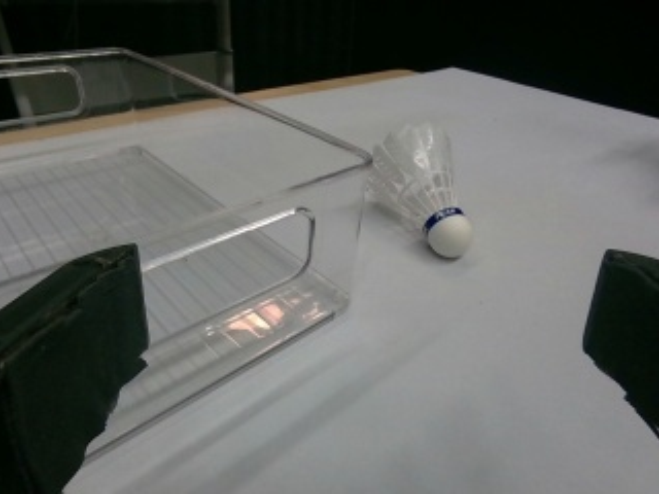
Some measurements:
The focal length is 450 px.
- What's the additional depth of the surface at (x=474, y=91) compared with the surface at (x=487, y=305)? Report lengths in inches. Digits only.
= 13.2
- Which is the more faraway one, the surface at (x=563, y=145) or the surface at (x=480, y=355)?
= surface at (x=563, y=145)
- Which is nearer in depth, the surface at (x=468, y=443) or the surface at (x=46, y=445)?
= surface at (x=46, y=445)
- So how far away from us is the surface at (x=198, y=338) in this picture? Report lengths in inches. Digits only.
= 6.8
